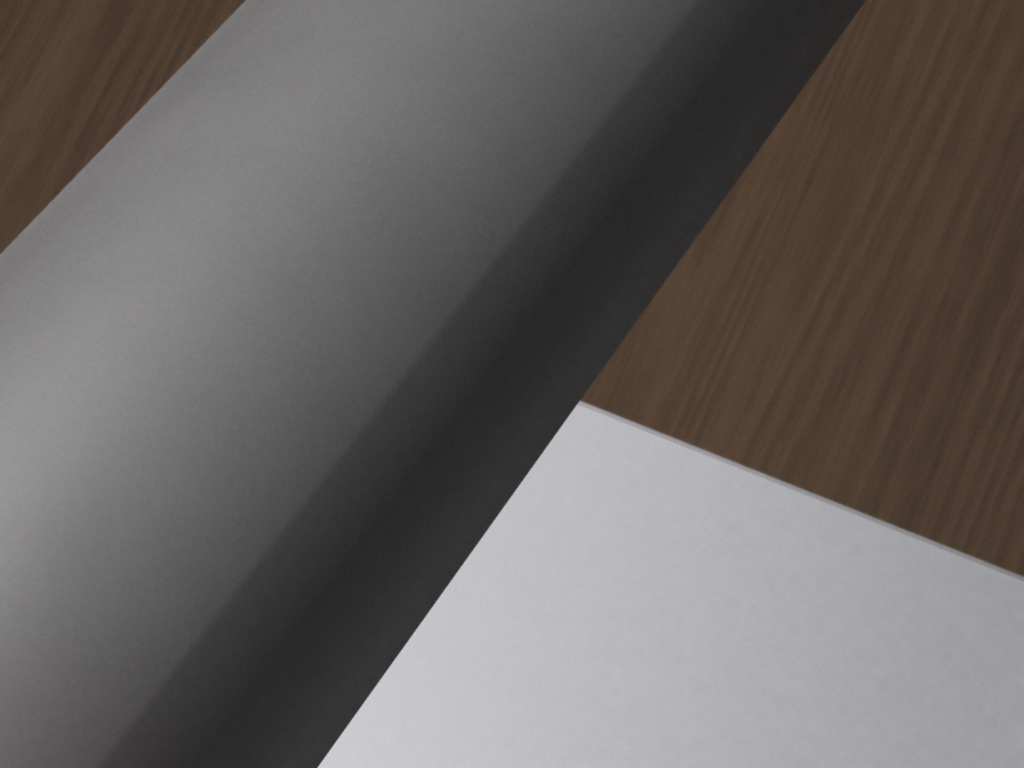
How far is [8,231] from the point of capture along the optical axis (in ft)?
6.171

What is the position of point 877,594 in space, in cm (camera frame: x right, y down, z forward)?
(10.7, 6.1, 85.0)

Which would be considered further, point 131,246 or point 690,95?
point 690,95

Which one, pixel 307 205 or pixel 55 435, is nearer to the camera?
pixel 55 435

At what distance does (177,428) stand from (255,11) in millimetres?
87

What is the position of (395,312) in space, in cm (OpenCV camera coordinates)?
(-1.4, -0.9, 36.2)

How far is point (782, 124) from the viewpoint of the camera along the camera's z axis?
1908 mm

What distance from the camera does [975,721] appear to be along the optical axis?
83.8 centimetres

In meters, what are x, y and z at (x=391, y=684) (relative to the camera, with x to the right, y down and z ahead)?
(-0.035, 0.087, 0.841)

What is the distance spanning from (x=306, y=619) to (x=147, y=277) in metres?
0.046

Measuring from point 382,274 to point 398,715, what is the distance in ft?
1.599

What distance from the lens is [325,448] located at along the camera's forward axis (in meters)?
0.348

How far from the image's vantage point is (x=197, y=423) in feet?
1.114

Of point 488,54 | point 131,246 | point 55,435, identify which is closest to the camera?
point 55,435

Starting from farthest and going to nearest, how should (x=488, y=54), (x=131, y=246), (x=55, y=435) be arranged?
(x=488, y=54) → (x=131, y=246) → (x=55, y=435)

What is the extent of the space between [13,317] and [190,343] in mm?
23

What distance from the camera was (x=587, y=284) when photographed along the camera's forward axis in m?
0.390

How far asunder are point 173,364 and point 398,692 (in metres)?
0.504

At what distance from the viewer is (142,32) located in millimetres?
1929

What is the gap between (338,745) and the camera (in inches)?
32.86

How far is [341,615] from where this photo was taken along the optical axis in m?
0.348

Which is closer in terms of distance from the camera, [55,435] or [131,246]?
[55,435]
